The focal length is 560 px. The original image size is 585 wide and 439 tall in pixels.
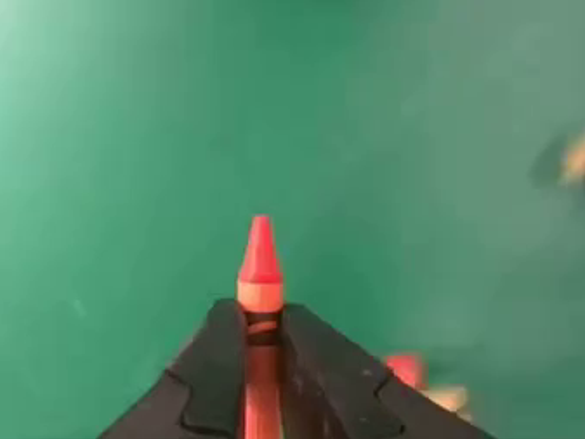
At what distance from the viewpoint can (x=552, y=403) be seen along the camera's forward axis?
144mm

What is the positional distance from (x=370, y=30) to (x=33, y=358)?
5.18 inches

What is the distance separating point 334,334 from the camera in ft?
0.297

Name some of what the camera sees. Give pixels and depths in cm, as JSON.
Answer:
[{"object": "red crayon", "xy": [257, 287], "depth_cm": 10.0}]

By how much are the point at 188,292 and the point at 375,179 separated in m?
0.058

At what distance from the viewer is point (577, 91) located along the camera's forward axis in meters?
0.146

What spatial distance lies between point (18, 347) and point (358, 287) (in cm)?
10.0

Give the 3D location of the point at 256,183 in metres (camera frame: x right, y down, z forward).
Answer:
(-0.010, -0.010, 0.152)

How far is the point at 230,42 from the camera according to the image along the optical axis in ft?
0.507

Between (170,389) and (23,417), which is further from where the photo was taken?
(23,417)

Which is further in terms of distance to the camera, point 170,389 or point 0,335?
point 0,335

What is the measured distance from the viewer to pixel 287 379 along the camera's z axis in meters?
0.086

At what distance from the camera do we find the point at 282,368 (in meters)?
0.091

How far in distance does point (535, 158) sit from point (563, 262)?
0.085 ft

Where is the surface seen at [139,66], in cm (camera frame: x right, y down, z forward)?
(-4.4, -4.4, 15.6)

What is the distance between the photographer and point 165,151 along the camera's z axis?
155mm

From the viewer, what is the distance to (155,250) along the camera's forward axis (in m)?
0.154
